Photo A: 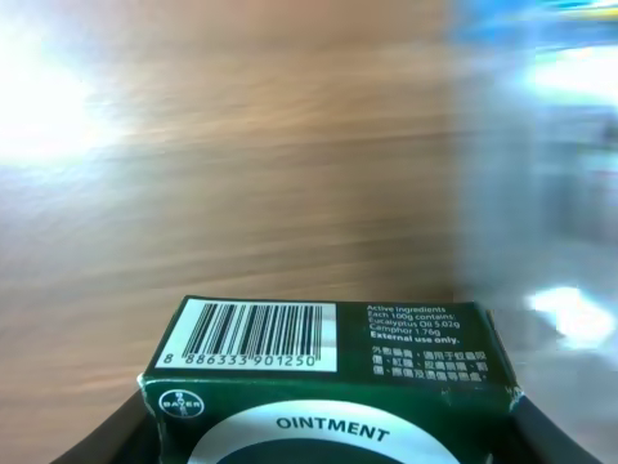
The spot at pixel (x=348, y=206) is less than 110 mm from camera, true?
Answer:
No.
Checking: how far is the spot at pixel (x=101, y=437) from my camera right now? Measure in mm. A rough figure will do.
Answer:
63 mm.
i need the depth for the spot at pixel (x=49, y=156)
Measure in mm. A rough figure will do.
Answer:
241 mm.
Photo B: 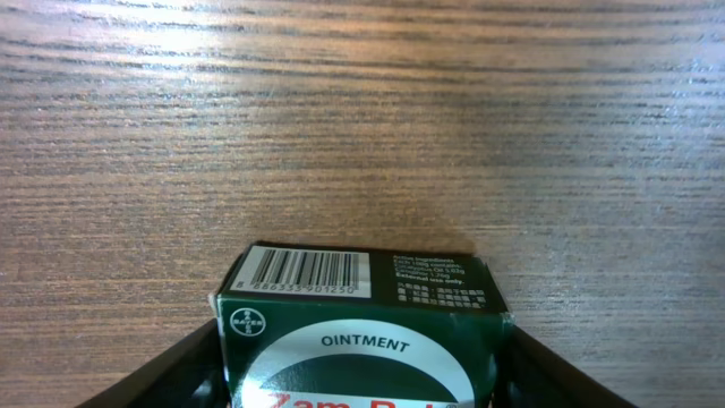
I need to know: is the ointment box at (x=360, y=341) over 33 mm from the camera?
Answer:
Yes.
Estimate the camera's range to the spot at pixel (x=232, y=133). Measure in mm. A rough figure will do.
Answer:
90 mm.
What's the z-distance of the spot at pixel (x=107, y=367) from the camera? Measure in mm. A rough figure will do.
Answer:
118 mm.
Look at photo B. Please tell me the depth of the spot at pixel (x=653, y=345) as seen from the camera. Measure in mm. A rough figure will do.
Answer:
118 mm.
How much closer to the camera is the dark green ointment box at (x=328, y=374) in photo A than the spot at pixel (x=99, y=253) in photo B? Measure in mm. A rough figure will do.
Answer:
38 mm.
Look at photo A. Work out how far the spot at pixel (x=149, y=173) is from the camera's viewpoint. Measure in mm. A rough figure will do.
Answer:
249 mm.
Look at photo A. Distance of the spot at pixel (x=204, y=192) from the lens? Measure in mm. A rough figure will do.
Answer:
255 mm.
